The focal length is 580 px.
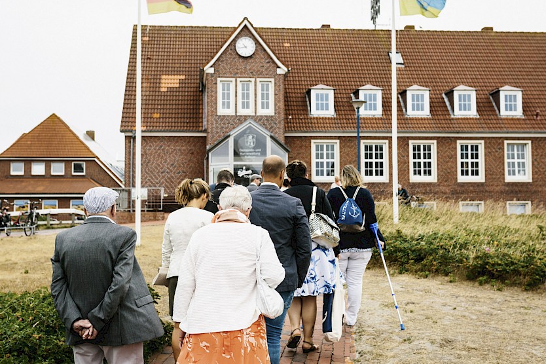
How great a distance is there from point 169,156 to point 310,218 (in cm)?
2371

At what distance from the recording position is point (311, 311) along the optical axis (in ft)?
20.4

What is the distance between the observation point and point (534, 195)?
30734 mm

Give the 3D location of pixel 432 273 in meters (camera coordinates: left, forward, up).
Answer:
(-3.17, 11.62, -1.83)

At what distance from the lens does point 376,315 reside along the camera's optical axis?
27.0ft

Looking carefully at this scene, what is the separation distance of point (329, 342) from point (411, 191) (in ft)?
78.2

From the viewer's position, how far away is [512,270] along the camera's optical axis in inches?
411

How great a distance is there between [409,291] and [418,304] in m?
1.16

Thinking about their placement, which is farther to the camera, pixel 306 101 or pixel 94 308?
pixel 306 101

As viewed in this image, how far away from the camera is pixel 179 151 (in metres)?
29.2

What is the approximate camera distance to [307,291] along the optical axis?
6082 mm

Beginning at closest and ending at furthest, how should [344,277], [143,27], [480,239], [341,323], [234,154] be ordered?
[341,323]
[344,277]
[480,239]
[234,154]
[143,27]

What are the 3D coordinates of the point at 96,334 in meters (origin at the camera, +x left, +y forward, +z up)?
(1.25, 4.06, -1.08)

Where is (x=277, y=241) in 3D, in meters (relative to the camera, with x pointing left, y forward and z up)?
(-0.04, 5.02, -0.52)

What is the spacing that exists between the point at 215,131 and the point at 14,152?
62.9 ft

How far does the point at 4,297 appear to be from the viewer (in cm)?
655

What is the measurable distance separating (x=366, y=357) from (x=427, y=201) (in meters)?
23.1

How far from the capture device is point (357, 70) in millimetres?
31646

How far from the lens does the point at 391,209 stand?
19379 mm

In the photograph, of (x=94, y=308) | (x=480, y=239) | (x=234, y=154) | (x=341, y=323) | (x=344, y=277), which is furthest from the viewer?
(x=234, y=154)

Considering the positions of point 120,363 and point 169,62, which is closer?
point 120,363

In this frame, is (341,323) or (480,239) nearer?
(341,323)

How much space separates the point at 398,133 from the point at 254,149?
7.61 metres
